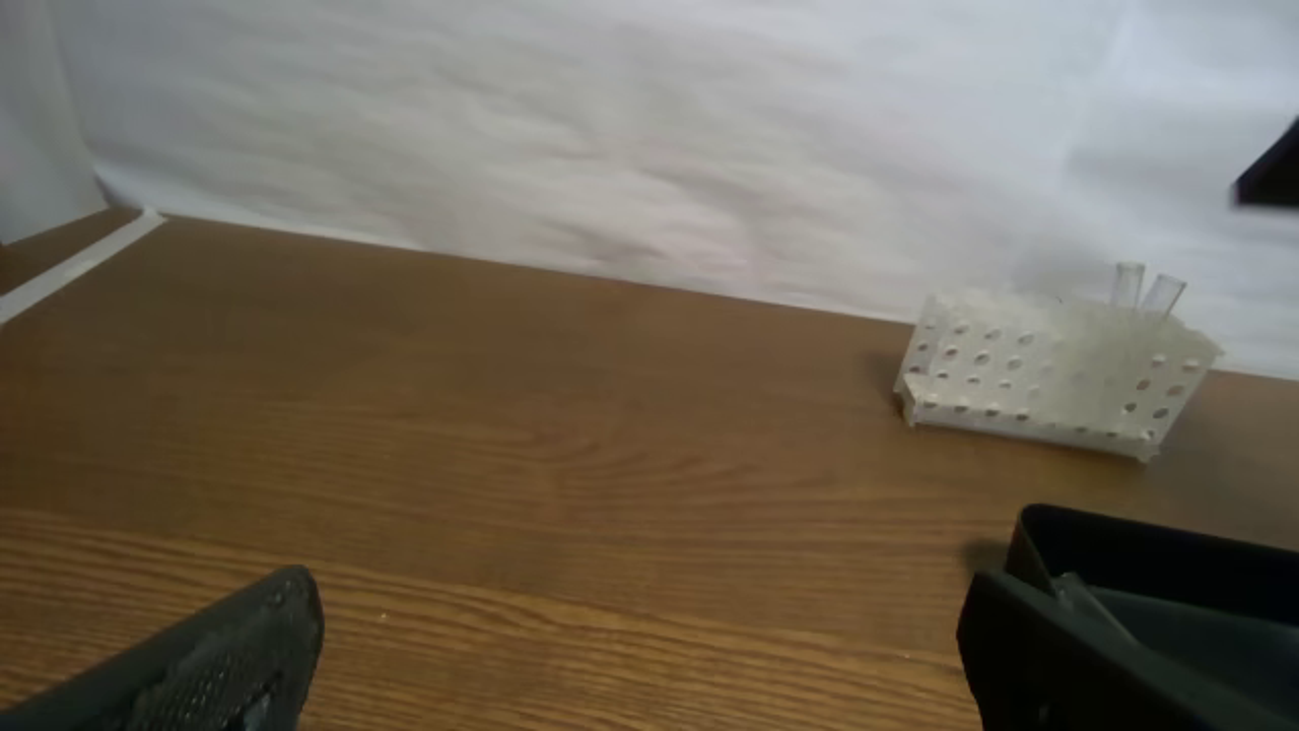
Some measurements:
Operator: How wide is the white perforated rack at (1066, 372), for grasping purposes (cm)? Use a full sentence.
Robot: From the image, the width of the white perforated rack at (1066, 372) is estimated at 9.8 cm.
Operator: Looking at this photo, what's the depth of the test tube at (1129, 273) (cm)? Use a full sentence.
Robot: The test tube at (1129, 273) is at a depth of 58.8 cm.
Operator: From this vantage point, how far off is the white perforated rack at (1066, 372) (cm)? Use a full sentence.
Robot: In this image, the depth of the white perforated rack at (1066, 372) is roughly 44.8 cm.
